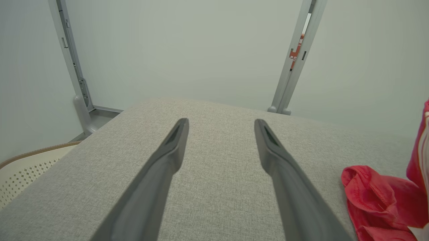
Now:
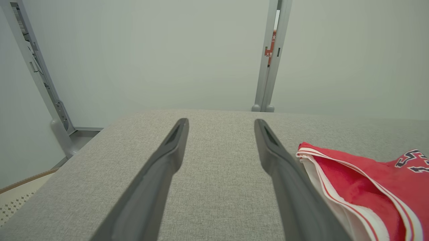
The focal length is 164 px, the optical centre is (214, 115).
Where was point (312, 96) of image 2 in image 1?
[332, 106]
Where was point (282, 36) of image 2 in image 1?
[309, 40]
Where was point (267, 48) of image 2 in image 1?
[293, 50]
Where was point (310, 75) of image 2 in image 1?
[333, 83]
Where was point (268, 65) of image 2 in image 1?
[290, 69]
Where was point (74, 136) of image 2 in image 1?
[93, 114]
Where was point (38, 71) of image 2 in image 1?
[68, 47]
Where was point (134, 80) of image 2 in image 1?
[156, 67]
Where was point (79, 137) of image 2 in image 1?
[96, 115]
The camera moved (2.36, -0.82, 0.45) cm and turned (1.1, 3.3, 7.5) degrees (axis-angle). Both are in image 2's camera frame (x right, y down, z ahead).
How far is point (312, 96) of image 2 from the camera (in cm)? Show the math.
Same point in image 1: (332, 106)
Lens distortion: small
With the camera's turn undone = (332, 106) rotated by (-1.1, -3.3, -7.5) degrees = (316, 95)
Shift in x = 316 − 312 = 4 px, too small to triangulate
Depth by eye ≈ 76.2 cm
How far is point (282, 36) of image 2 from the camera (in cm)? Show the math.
Same point in image 1: (309, 40)
Lens distortion: small
With the camera's turn undone = (309, 40) rotated by (-1.1, -3.3, -7.5) degrees = (286, 35)
Shift in x = 286 − 282 = 4 px, too small to triangulate
Depth by eye ≈ 64.5 cm
